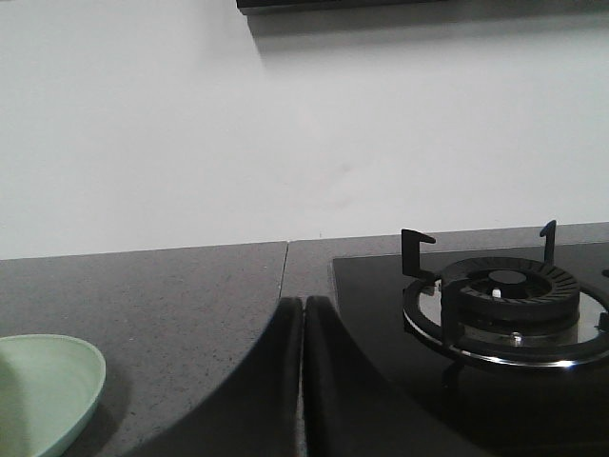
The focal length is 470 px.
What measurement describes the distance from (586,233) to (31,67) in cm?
77.2

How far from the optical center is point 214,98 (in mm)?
642

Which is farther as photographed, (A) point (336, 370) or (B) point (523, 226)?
(B) point (523, 226)

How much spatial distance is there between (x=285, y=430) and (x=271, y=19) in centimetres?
62.2

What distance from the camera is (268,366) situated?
0.272 ft

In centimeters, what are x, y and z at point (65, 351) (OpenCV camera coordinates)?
(-19.2, 11.3, 37.6)

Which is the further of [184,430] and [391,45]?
[391,45]

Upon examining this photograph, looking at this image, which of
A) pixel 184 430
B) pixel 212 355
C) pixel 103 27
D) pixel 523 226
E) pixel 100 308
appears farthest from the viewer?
pixel 523 226

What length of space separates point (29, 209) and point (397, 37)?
0.57 meters

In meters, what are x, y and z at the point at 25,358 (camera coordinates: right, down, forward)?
(-0.226, 0.119, 0.380)

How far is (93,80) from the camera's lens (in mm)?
636

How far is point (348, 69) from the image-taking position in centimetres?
63.4

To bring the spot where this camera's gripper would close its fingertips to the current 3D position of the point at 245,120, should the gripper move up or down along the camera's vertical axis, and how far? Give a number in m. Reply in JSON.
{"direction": "up", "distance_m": 0.153}

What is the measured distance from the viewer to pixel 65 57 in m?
0.63

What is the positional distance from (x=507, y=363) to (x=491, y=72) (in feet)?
1.41

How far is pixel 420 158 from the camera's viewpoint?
0.66 meters

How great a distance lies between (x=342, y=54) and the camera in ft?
2.07

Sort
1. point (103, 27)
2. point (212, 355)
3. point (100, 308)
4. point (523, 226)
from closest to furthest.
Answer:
point (212, 355) < point (100, 308) < point (103, 27) < point (523, 226)

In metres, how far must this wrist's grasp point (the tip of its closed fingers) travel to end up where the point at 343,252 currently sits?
0.50

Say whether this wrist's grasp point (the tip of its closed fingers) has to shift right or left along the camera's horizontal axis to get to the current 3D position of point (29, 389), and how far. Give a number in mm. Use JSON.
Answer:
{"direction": "left", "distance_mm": 206}

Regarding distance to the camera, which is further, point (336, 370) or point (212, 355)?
point (212, 355)

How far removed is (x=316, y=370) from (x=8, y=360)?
39.1cm

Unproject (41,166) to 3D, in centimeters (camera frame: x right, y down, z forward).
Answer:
(-37.2, -6.1, 66.4)

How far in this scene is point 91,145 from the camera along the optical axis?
25.85 inches

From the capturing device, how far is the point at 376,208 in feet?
2.23

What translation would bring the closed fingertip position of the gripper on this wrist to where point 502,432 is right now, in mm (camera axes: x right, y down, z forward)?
(115, 101, 160)

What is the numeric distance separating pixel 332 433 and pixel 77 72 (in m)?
0.68
